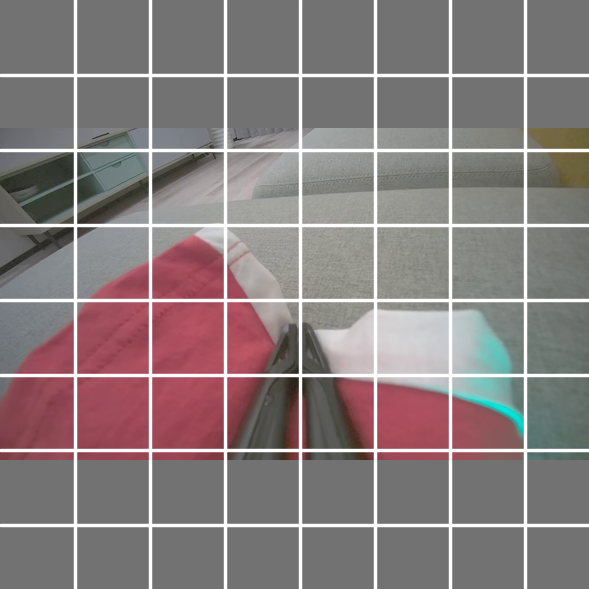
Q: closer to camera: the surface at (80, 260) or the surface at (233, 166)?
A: The surface at (80, 260)
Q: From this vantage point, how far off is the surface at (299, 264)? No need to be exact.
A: About 15 centimetres
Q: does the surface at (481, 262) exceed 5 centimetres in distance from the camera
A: Yes
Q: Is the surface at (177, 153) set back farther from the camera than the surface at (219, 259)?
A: Yes
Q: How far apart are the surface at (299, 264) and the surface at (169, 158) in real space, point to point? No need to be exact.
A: About 272 centimetres
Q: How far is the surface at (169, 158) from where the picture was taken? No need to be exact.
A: About 211 centimetres
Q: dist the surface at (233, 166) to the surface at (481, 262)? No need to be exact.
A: About 259 centimetres
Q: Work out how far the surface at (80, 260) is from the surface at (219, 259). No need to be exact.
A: About 29 centimetres
